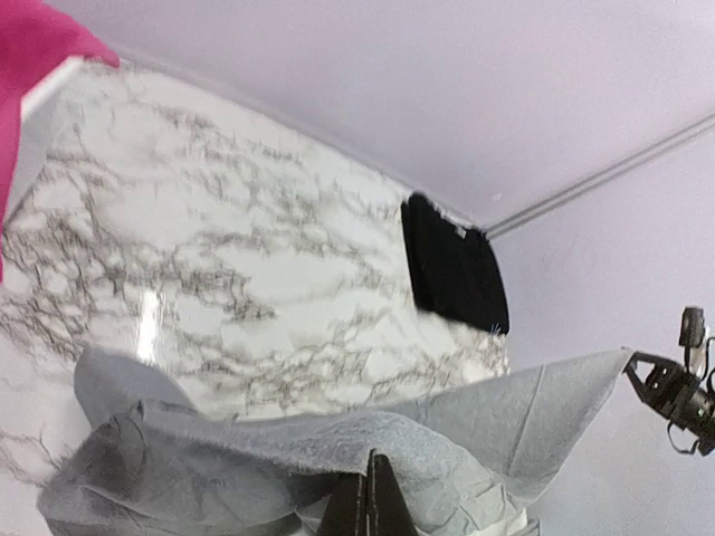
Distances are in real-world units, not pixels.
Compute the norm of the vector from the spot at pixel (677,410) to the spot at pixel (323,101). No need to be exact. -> I'd say 27 inches.
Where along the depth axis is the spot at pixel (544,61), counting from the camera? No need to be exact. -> About 19 inches.
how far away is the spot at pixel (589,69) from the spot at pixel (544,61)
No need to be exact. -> That's roughly 4 inches.
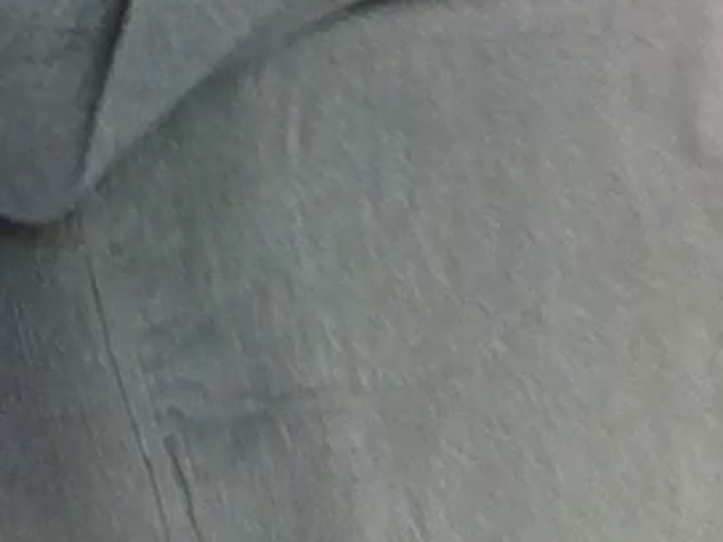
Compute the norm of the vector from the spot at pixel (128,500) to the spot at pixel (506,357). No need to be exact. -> I'd say 4 inches.
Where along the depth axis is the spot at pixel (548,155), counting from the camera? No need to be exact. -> About 10 inches.
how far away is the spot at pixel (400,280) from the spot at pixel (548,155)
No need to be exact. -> That's roughly 2 inches.
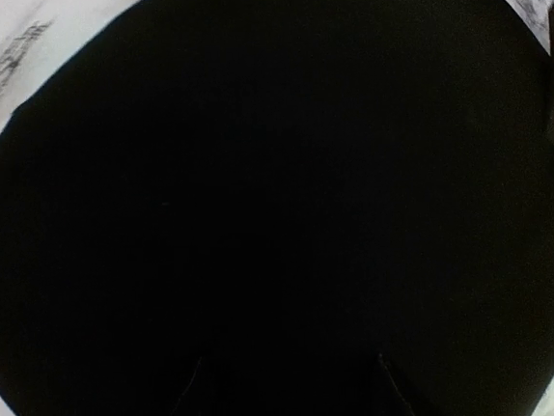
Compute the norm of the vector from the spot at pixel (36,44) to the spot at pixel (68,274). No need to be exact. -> I'd say 4 inches.
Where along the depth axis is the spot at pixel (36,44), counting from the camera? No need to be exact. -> About 4 inches.
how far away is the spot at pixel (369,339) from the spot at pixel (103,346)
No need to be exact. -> That's roughly 4 inches.
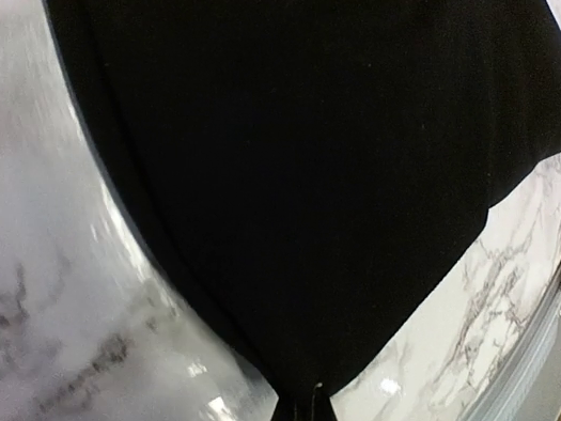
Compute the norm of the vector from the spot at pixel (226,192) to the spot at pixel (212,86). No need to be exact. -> I'd say 1 inch.
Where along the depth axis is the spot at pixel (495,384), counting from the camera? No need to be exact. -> About 9 inches.
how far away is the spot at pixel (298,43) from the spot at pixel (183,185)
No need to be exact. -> That's roughly 2 inches.
